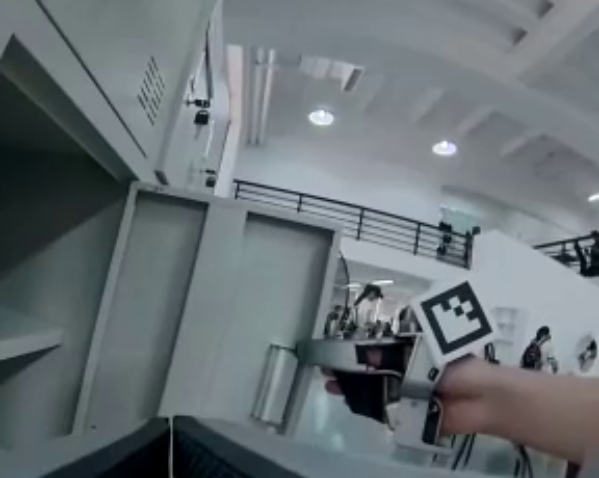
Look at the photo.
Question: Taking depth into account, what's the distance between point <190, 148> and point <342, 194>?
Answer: 20.8 feet

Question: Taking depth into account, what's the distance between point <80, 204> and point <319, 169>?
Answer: 21.6 feet

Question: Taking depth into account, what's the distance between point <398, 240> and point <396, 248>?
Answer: 0.6 feet

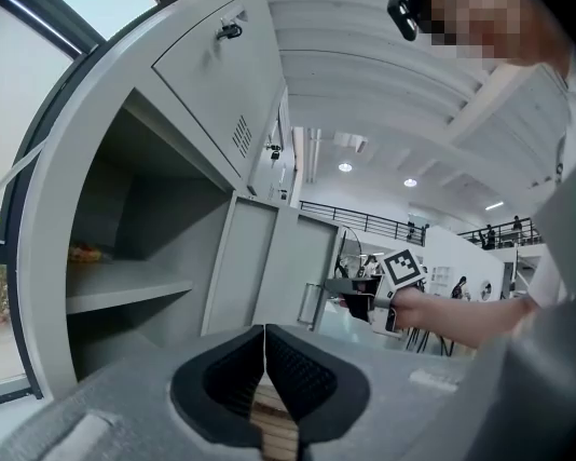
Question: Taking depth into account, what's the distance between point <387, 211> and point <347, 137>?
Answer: 10.2 feet

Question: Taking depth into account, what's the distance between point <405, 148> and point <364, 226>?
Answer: 16.6 feet

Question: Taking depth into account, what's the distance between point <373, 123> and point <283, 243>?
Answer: 5.6 feet

